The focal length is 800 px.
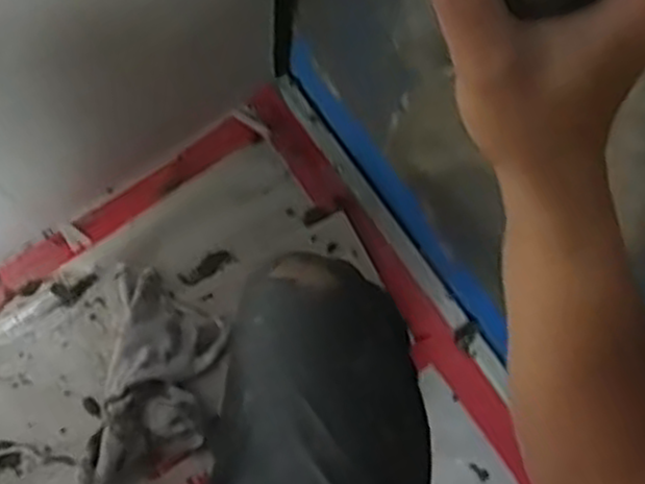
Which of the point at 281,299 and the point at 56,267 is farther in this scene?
the point at 56,267

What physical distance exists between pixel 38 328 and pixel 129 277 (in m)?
0.120

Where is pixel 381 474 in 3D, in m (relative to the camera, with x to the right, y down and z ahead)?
(0.046, 0.180, 0.618)

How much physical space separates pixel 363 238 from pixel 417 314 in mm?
112

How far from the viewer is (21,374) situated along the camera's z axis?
2.988 ft

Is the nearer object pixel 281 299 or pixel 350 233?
pixel 281 299

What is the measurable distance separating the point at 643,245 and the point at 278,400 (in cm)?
29.3

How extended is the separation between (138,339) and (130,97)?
27.2cm

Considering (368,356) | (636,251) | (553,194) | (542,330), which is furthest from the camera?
(368,356)

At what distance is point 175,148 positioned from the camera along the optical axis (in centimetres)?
100.5

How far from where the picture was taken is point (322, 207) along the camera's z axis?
3.198 ft

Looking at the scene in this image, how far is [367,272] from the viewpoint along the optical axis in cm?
96.5

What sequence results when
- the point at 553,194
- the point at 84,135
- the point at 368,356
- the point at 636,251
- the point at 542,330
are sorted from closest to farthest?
1. the point at 553,194
2. the point at 542,330
3. the point at 636,251
4. the point at 368,356
5. the point at 84,135

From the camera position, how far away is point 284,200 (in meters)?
0.958

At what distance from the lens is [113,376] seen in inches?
34.16

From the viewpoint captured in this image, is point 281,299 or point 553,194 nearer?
point 553,194

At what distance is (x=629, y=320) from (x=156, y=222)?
0.654 metres

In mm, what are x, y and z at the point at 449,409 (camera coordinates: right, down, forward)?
(145, 192, 918)

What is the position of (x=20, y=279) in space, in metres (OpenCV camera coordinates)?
(-0.356, 0.044, 0.927)

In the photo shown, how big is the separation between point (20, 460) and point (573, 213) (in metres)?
0.753

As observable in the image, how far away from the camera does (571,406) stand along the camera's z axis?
1.337 ft

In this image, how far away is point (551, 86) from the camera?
0.292 metres

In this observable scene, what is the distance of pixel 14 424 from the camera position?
0.900m
